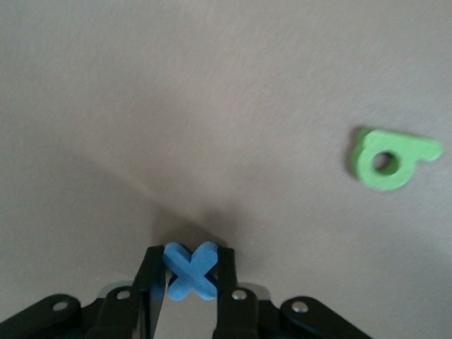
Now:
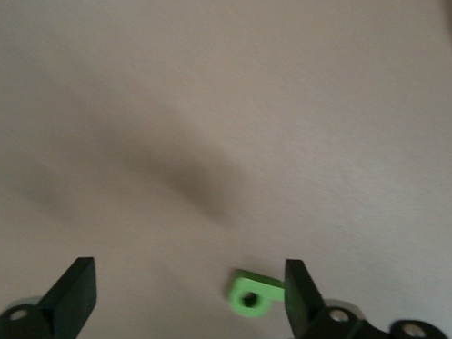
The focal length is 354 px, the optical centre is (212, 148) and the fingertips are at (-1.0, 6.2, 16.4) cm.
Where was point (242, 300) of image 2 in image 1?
[377, 167]
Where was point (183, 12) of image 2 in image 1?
out of view
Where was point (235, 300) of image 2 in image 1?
[367, 169]
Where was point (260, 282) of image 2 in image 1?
[394, 135]
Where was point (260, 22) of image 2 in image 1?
out of view
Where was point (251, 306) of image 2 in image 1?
[390, 173]
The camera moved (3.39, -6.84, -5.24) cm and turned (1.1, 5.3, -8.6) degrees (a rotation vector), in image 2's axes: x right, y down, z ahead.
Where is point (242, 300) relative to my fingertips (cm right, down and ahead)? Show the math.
Match in image 1: (377, 167)
Lens distortion: small
Without the rotation = (377, 167) rotated by (-1.1, -5.3, 8.6) degrees = (334, 194)
Parallax in y = 194 - 300 = -106 px
Pixels from centre = 194 - 148 = 46 px
Depth = (focal length * move down - pixels from centre * move ahead) / parallax = (354 * (-6.84) - 46 * (-5.24)) / (-106) = (-2421.36 - (-241.04)) / (-106) = -2180.32 / (-106) = 20.6 cm
Right of the camera = (x - centre x) * depth / focal length = (242 - 212) * 20.6 / 354 = 1.7 cm
Down from the camera = (y - centre y) * depth / focal length = (300 - 148) * 20.6 / 354 = 8.8 cm
From the fingertips = (right, down, depth) - fingertips = (1.7, 8.8, 20.6) - (-1.0, 6.2, 16.4) = (2.7, 2.6, 4.2) cm
Would closing now pinch that exact spot? no
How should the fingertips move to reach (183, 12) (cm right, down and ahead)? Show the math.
Match in image 1: out of view, so can't triangulate
Estimated depth ≈ 18.2 cm
Right of the camera = (x - centre x) * depth / focal length = (183 - 212) * 18.2 / 354 = -1.5 cm
Down from the camera = (y - centre y) * depth / focal length = (12 - 148) * 18.2 / 354 = -7.0 cm
From the fingertips = (right, down, depth) - fingertips = (-1.5, -7.0, 18.2) - (-1.0, 6.2, 16.4) = (-0.5, -13.2, 1.8) cm
Would closing now pinch that exact spot? no
